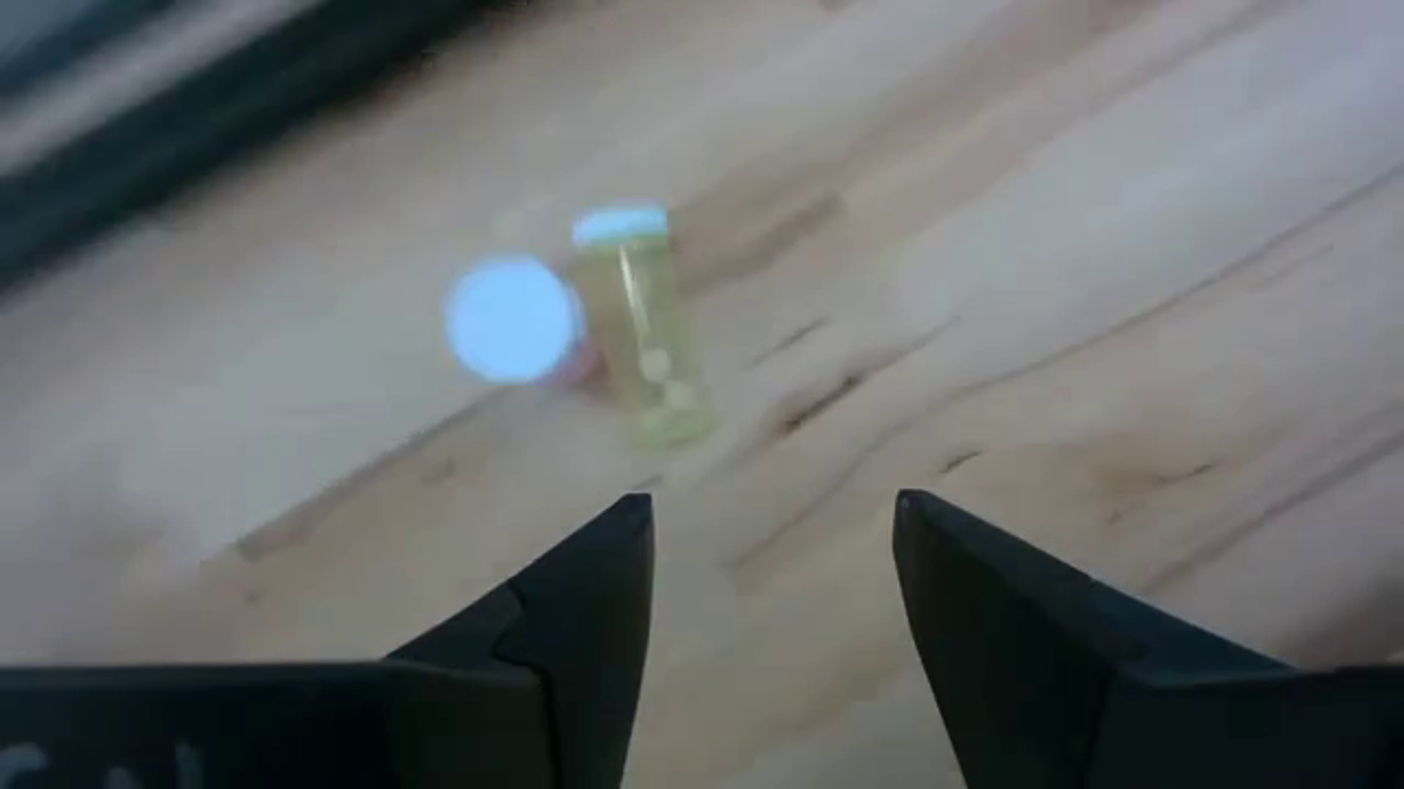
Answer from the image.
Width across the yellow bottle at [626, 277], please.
Close to 2.7 centimetres.
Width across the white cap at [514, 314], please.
Close to 2.8 centimetres.
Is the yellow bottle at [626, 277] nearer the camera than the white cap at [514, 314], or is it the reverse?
That would be the white cap.
